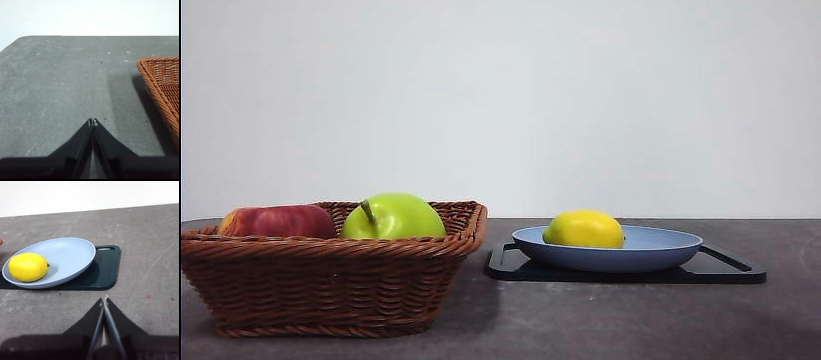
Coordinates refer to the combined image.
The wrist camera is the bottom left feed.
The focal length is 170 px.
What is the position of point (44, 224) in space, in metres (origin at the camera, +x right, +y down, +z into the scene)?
(-0.176, -0.182, 0.678)

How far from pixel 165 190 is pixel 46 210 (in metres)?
0.518

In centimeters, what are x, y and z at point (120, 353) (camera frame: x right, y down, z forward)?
(1.4, 3.7, 7.4)

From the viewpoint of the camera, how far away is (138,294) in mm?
286

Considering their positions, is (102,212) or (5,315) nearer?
(5,315)

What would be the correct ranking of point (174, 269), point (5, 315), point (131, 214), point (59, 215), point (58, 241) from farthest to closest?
point (59, 215) → point (131, 214) → point (58, 241) → point (174, 269) → point (5, 315)

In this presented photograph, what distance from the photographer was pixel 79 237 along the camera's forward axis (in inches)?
20.58

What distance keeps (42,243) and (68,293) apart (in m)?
0.193

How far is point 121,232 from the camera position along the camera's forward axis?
50.5 centimetres

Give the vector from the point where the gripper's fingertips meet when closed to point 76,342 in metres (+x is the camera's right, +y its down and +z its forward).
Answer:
(-0.016, -0.006, -0.067)

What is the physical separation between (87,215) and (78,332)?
0.662 m

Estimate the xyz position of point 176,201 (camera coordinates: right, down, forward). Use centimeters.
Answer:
(35.2, -27.9, 65.6)

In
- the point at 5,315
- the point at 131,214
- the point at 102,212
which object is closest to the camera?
the point at 5,315

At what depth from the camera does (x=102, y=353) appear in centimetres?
13.1

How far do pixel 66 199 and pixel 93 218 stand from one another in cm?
18.3

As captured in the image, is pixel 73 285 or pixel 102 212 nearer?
pixel 73 285

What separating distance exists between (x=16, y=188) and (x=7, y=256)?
43.1 centimetres

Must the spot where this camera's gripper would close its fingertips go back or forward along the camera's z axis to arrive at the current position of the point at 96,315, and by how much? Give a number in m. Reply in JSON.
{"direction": "back", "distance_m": 0.024}

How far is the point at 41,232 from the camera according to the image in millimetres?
608

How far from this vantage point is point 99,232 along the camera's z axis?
1.738 ft

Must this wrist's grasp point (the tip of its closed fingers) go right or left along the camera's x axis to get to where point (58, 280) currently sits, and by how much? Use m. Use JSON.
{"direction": "left", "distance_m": 0.067}

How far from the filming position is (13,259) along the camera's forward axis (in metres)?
0.331

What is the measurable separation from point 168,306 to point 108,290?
0.339 feet

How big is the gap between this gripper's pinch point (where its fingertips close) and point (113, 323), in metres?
0.033

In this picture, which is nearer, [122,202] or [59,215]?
[122,202]

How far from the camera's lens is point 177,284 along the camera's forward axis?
0.288m

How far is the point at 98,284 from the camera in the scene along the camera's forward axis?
317 mm
